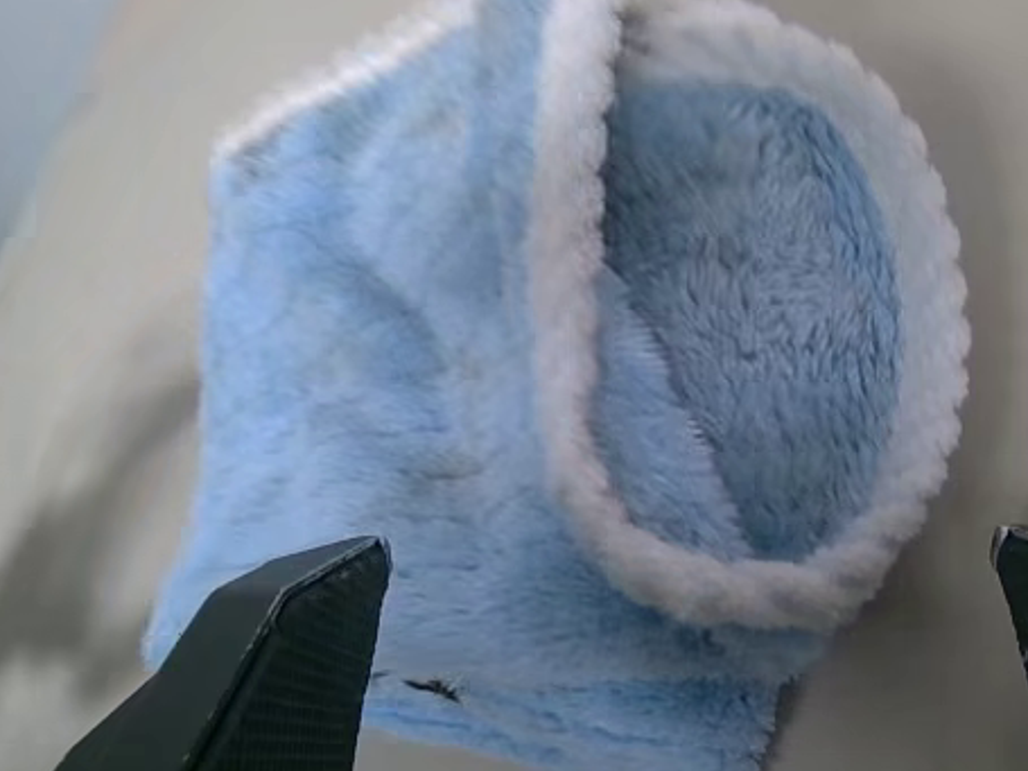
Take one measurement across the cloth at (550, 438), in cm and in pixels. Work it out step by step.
Physical size ~ 11.0 cm
Opposite edges: (475, 746), (659, 0)
Size in pixels = sqrt((659 - 475)**2 + (746 - 0)**2) = 768 px
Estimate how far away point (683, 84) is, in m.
0.12
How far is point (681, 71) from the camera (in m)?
0.12
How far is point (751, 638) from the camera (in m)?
0.11
